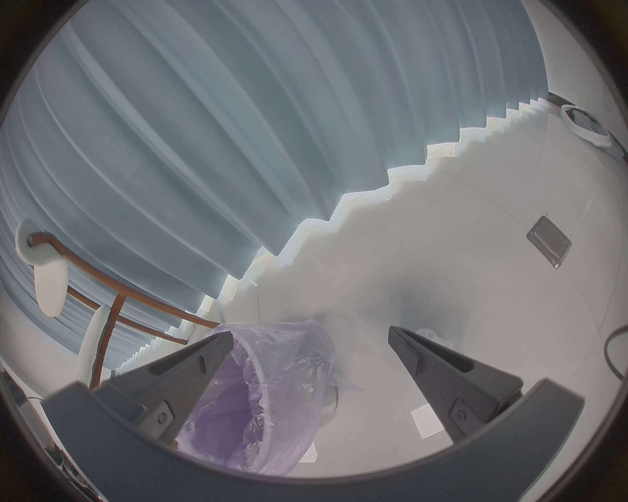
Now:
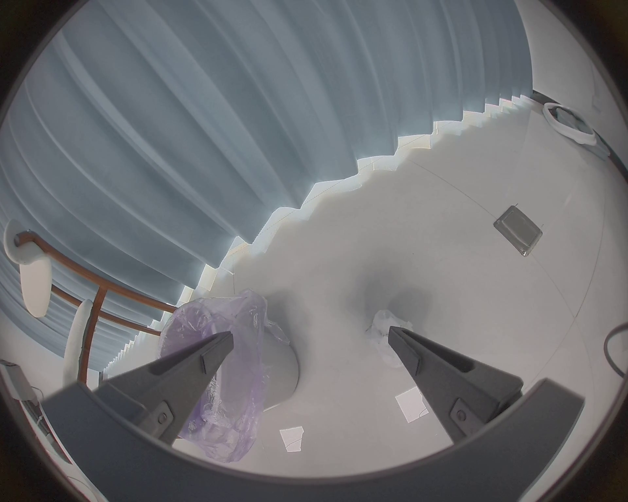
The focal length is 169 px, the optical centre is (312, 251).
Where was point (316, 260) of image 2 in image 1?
[347, 274]
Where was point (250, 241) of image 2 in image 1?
[276, 253]
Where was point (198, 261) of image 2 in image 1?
[220, 271]
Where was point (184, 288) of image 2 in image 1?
[205, 298]
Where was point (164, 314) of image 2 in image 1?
[182, 322]
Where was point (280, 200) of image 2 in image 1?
[308, 211]
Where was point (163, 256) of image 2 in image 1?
[185, 264]
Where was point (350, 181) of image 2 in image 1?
[381, 192]
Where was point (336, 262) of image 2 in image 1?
[369, 276]
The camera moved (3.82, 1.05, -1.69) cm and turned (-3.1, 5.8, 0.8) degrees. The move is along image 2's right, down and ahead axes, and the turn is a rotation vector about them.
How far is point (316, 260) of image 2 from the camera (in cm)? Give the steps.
In image 1: (347, 274)
Lens distortion: small
With the camera's turn undone = (347, 274) rotated by (3.1, -5.8, -0.8) degrees = (330, 264)
Disparity in x = 330 - 316 = 14 px
Pixels from centre = 330 - 312 = 18 px
Depth = (focal length × move right - pixels from centre × move ahead) / disparity = (169 × 3.82 - 18 × (-1.69)) / 14 = (645.58 - (-30.42)) / 14 = 676 / 14 = 48.3 cm
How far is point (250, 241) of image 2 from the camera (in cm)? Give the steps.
In image 1: (276, 253)
Lens distortion: small
With the camera's turn undone = (276, 253) rotated by (3.1, -5.8, -0.8) degrees = (258, 244)
Disparity in x = 258 - 250 = 8 px, too small to triangulate
Depth by eye ≈ 61.1 cm
